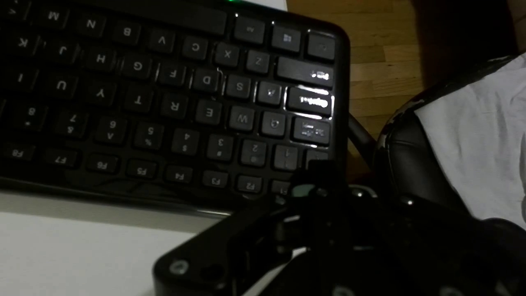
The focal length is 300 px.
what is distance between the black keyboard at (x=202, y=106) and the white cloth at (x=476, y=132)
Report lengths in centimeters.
56.4 cm
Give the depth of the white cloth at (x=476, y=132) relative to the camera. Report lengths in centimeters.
54.9 cm
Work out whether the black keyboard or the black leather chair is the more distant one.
The black leather chair
